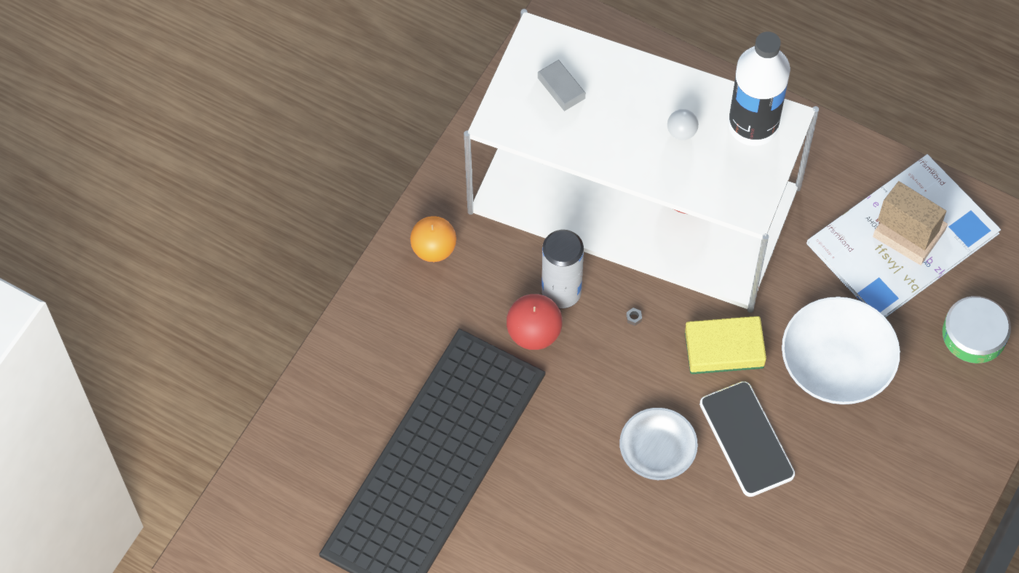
Ranking the phone at 747,438 and the spot at pixel 862,115 by distance from the camera, which comes out farther? spot at pixel 862,115
Ranking the book at 885,265 and the spot at pixel 326,36 by distance from the camera, which comes out farther? spot at pixel 326,36
Ranking the spot at pixel 835,31 and the keyboard at 434,460 by distance from the camera, which comes out farther? spot at pixel 835,31
Quick one: depth of the spot at pixel 883,214? (in m) Just the number. 3.04
Judging from the image, how far is the keyboard at 434,460 from the book at 885,265? (in m) Just the number. 0.66
Depth to the ball at 683,124, please. (in m) Just the number. 2.88
How far is the ball at 683,124 away from the spot at pixel 883,214? (in m) Just the number. 0.34
Let me check the distance from the phone at 747,438 to the spot at pixel 643,216. (in m) Just the number. 0.35
